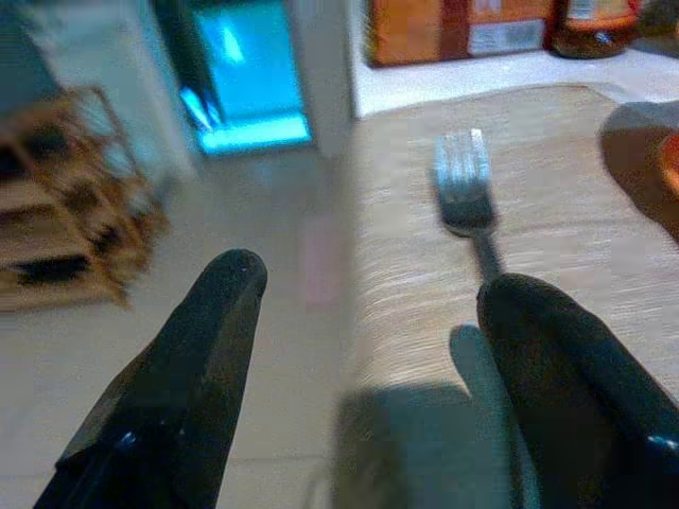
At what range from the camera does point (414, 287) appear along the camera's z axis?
15.2 cm

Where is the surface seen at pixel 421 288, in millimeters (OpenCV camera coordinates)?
(27, 13, 150)

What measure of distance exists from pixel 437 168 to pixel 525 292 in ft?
0.45

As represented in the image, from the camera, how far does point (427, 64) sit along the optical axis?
1.344 feet

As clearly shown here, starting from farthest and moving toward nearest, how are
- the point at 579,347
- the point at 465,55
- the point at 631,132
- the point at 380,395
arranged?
1. the point at 465,55
2. the point at 631,132
3. the point at 380,395
4. the point at 579,347

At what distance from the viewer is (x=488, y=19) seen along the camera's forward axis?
0.39 meters

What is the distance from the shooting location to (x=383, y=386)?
127mm

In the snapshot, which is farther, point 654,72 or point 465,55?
point 465,55

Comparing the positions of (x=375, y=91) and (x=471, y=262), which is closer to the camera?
(x=471, y=262)

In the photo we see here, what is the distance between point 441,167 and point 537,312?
0.14m

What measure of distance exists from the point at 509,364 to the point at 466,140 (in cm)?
16.6

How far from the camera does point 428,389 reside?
0.12 meters

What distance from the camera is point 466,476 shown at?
0.10 m

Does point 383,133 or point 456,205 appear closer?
point 456,205

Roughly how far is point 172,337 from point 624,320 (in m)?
0.12

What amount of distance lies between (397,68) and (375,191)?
244 mm

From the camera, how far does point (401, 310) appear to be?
146mm

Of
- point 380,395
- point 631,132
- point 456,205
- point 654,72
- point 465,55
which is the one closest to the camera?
point 380,395

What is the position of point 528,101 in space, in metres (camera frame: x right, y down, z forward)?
(0.125, -0.104, 0.288)

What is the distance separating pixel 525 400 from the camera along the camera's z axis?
0.08m

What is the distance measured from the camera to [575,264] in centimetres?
14.7

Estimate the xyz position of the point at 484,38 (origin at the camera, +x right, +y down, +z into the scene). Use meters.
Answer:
(0.131, -0.202, 0.398)

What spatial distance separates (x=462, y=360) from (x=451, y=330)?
1.1 centimetres
